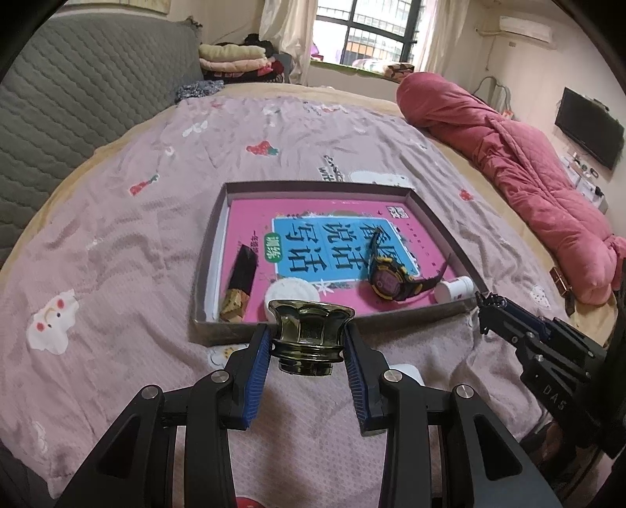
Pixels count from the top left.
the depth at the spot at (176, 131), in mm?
498
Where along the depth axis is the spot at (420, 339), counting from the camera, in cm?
22.3
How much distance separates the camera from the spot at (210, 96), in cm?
98.8
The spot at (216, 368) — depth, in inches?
6.2
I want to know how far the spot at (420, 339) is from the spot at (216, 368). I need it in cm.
19.4
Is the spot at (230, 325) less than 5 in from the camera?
no
